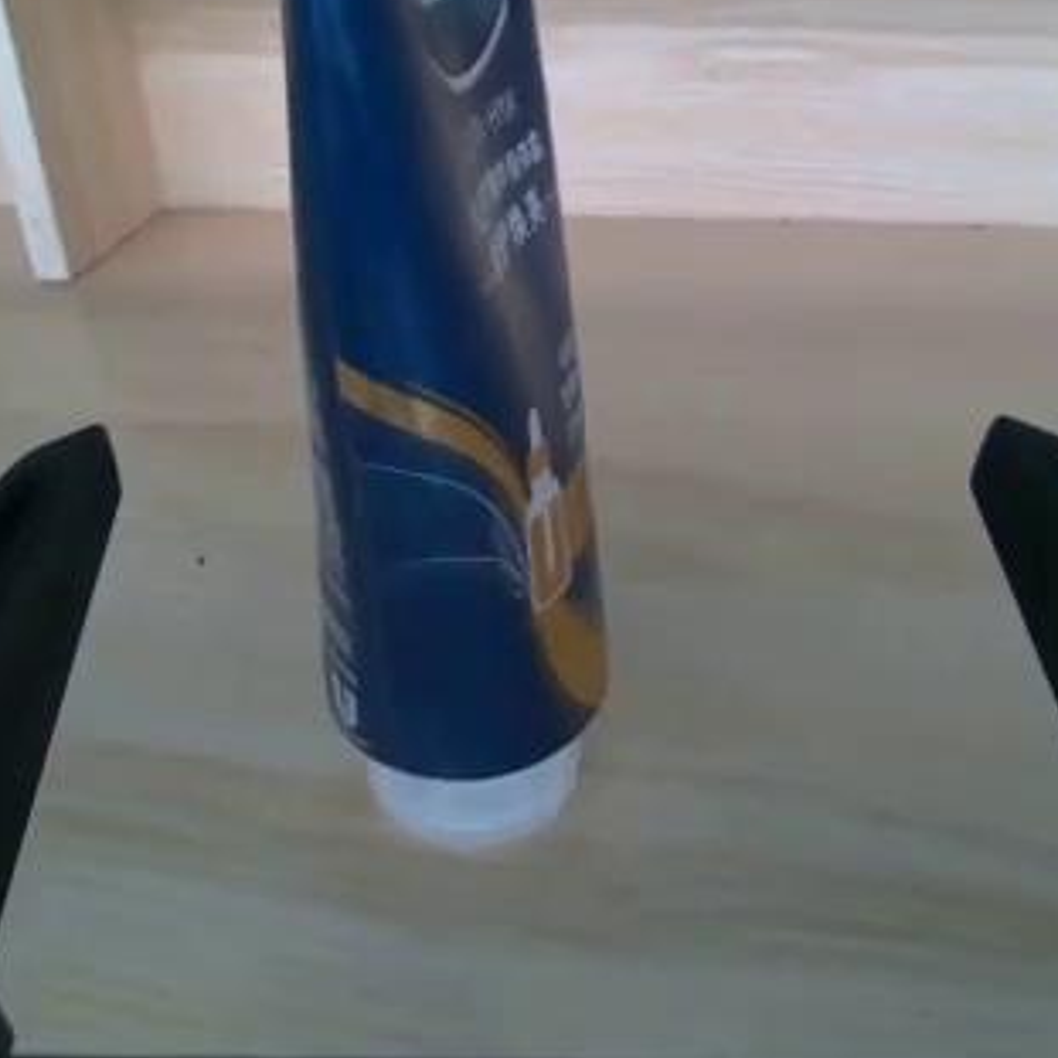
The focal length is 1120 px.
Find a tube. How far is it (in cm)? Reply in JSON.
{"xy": [450, 399], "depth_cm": 15.3}
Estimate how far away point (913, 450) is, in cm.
32.2
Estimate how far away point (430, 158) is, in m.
0.14
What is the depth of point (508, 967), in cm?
19.3
